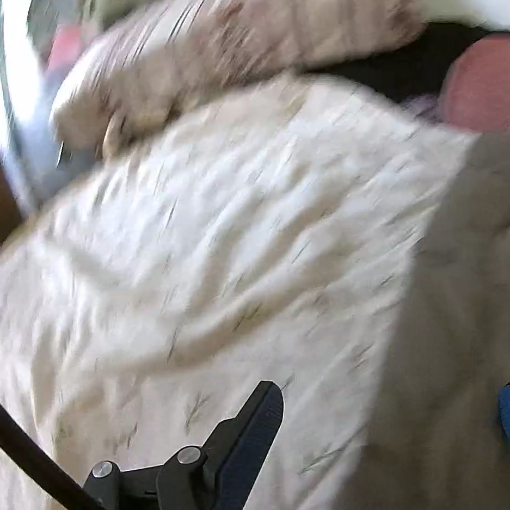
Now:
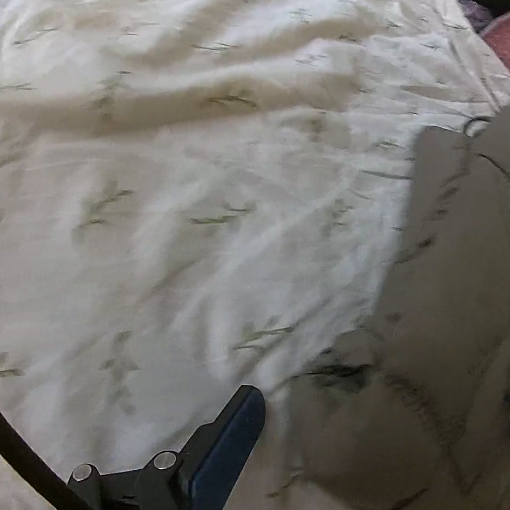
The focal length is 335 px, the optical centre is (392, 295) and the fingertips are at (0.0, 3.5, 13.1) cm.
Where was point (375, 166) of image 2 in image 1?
[384, 303]
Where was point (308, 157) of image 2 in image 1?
[322, 327]
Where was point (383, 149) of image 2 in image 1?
[386, 286]
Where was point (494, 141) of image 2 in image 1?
[434, 231]
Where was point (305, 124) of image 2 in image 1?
[313, 304]
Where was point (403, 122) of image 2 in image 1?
[398, 252]
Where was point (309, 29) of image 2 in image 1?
[289, 229]
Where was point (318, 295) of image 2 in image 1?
[358, 420]
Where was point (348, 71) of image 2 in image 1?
[330, 245]
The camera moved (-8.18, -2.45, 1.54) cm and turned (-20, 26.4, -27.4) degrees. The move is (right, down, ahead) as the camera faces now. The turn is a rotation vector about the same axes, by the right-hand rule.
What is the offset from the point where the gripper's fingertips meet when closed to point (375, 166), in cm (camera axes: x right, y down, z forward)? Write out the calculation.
In image 1: (384, 303)
Lens distortion: small
With the camera's turn undone = (384, 303) rotated by (20, -26.4, 27.4) degrees = (243, 130)
Shift in x = 243 − 375 = -132 px
Pixels from centre = 243 − 392 = -149 px
Depth = (focal length × move right − pixels from centre × move ahead) ÷ shift = (335 × (-8.18) − (-149) × 1.54) ÷ (-132) = (-2740.3 − (-229.46)) ÷ (-132) = -2510.84 ÷ (-132) = 19.0 cm
Right of the camera ≈ -1.0 cm
Down from the camera ≈ -7.8 cm
From the fingertips = (right, down, depth) − fingertips = (-1.0, -7.8, 19.0) − (0.0, 3.5, 13.1) = (-1.0, -11.3, 5.9) cm
Is that point where the fingertips would close? no
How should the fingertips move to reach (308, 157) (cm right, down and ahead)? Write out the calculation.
In image 1: (322, 327)
Lens distortion: large, but it mostly cancels out here
With the camera's turn undone = (322, 327) rotated by (20, -26.4, 27.4) degrees = (147, 110)
Shift in x = 147 − 308 = -161 px
Pixels from centre = 147 − 392 = -245 px
Depth = (focal length × move right − pixels from centre × move ahead) ÷ shift = (335 × (-8.18) − (-245) × 1.54) ÷ (-161) = (-2740.3 − (-377.3)) ÷ (-161) = -2363 ÷ (-161) = 14.7 cm
Right of the camera ≈ -4.0 cm
Down from the camera ≈ -6.6 cm
From the fingertips = (right, down, depth) − fingertips = (-4.0, -6.6, 14.7) − (0.0, 3.5, 13.1) = (-4.0, -10.1, 1.6) cm
Is that point where the fingertips would close? no
